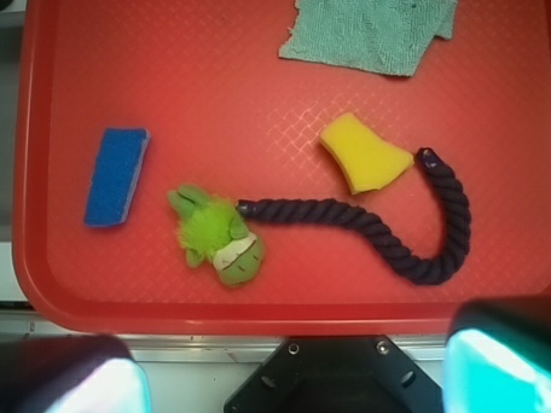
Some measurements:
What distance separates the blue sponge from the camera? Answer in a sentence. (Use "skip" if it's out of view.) In camera coordinates, the blue sponge has a depth of 27.8 centimeters.
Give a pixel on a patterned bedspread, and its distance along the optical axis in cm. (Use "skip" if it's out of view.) skip
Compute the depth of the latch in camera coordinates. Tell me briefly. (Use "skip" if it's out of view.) skip
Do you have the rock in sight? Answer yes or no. No.
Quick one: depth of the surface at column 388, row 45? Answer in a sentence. The photo places the surface at column 388, row 45 at a depth of 28.5 centimeters.
